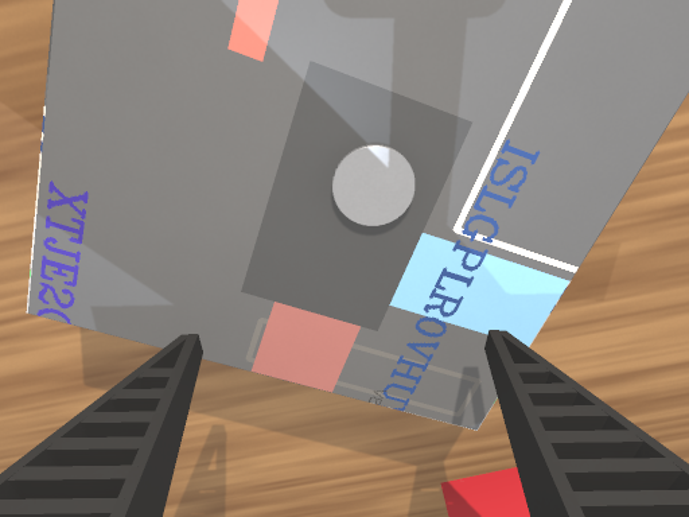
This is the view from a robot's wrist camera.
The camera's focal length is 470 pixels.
The coin lies ahead of the gripper tips, along the gripper axis, by 1.6 centimetres.
The distance between the lens and the box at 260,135 is 10.7 centimetres.
The forward offset of point 341,287 from the gripper's fingertips along the gripper's pointing direction is 1.2 centimetres.
The camera is separated from point 120,178 by 11.0 centimetres.
